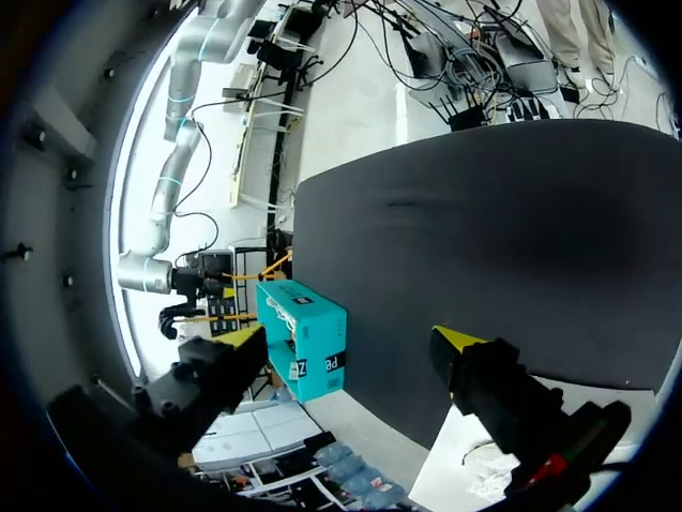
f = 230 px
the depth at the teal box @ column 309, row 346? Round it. ~55 centimetres
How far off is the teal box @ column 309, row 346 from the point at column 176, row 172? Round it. ~66 centimetres
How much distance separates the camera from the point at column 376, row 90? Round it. ~153 centimetres
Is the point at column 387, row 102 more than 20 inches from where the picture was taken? yep
